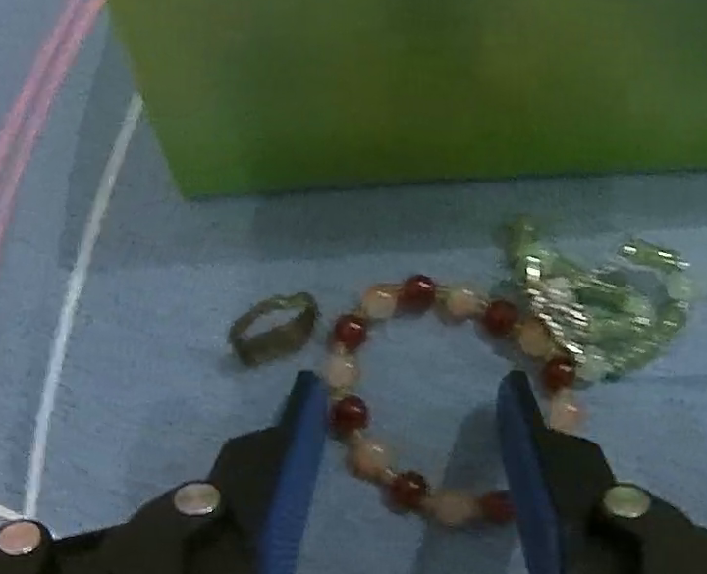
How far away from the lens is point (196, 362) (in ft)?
0.446

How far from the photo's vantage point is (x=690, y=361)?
0.135 meters

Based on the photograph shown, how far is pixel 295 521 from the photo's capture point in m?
0.089

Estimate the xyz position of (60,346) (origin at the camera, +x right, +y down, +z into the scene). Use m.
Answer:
(-0.073, 0.016, 0.137)

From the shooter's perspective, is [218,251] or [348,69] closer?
[348,69]

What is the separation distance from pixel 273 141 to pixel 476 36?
52mm

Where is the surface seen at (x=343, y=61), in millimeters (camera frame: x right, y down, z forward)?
(-2, -44, 113)

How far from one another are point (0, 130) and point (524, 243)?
0.535ft

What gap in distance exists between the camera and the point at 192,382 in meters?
0.134

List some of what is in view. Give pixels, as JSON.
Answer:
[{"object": "red-and-pink bead bracelet", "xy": [399, 485]}, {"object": "green bead bracelet", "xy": [615, 308]}, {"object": "dark ring", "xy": [273, 328]}]

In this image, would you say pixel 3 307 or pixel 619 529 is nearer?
pixel 619 529

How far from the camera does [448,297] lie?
0.140 m

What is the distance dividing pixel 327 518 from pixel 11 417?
0.080 m

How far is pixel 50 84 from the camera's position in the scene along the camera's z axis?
0.570 ft

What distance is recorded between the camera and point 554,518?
0.249 feet

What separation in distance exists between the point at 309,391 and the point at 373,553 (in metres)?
0.038

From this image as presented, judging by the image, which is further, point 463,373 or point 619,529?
point 463,373

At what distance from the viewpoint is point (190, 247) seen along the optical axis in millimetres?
148
